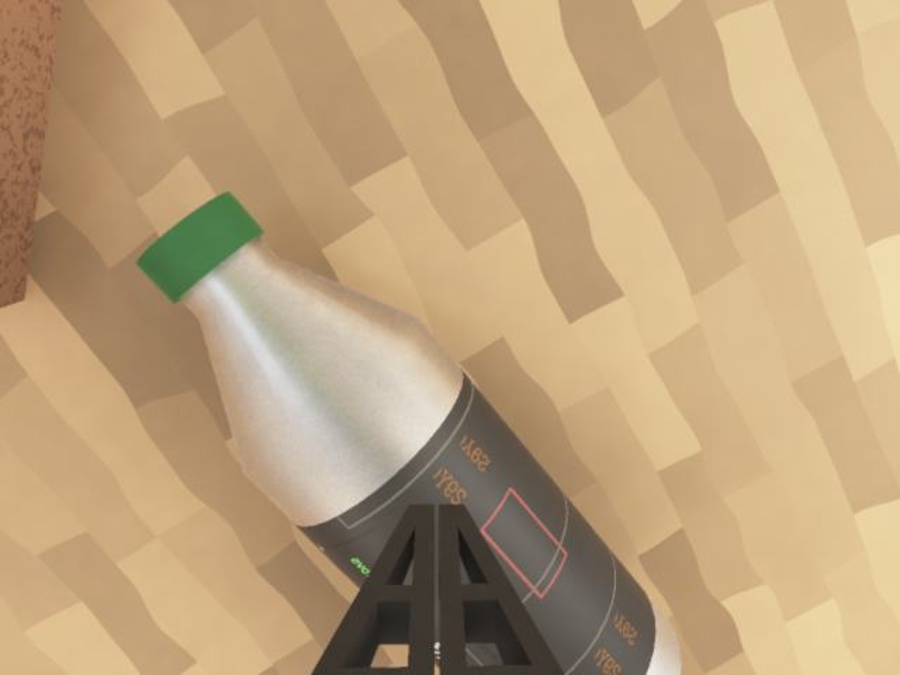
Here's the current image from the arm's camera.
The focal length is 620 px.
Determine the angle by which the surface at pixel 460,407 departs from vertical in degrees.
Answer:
31
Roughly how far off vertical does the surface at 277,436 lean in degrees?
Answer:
58
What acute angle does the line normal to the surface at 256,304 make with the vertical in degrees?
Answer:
32
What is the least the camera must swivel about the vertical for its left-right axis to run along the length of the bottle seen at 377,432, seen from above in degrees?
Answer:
52
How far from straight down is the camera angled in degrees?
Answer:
16
